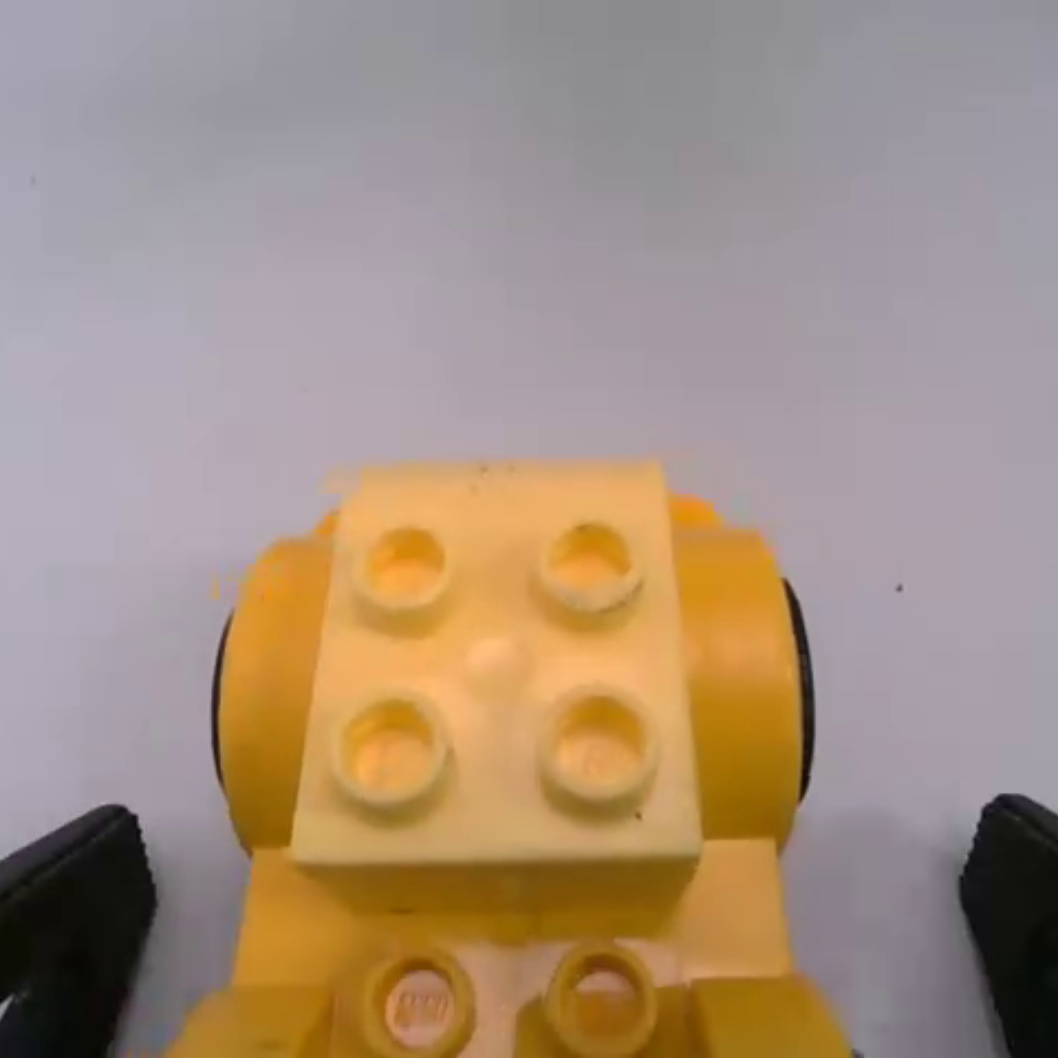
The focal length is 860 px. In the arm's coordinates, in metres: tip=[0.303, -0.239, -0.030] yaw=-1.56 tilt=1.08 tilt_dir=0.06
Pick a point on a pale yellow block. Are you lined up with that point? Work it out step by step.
Pale yellow block: pixel (499, 849)
Where the gripper would land if lowered vertically: (561, 849)
Error right in the picture: about -0.002 m
Error up in the picture: about -0.008 m
Picture right, in the arm's axes = (cos(yaw), sin(yaw)) = (cos(-1.56), sin(-1.56)) = (0.011, -1.000)
Picture up, in the arm's axes = (-sin(yaw), cos(yaw)) = (1.000, 0.011)
Move = error right * picture right + error up * picture up = -0.002 * (0.011, -1.000) + (-0.008) * (1.000, 0.011) = (-0.008, 0.002) m
Goal = tip + move = (0.303, -0.239) + (-0.008, 0.002) = (0.295, -0.237) m
Distance to move = sqrt((-0.008)^2 + 0.002^2) = 0.008 m
Lined up (within 0.02 m)? 0.008 < 0.02, so yes
